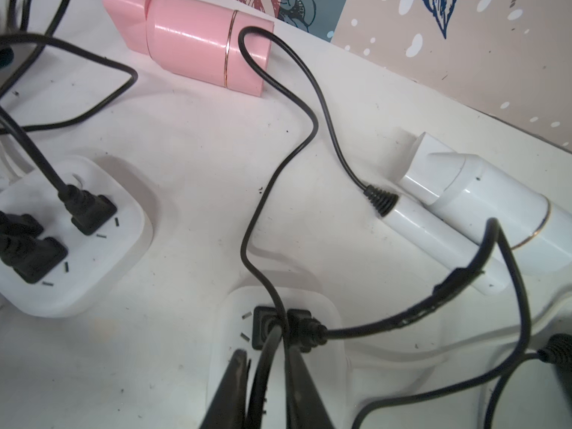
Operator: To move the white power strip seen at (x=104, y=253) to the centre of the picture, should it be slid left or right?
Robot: Right
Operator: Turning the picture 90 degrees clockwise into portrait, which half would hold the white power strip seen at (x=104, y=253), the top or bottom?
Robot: Top
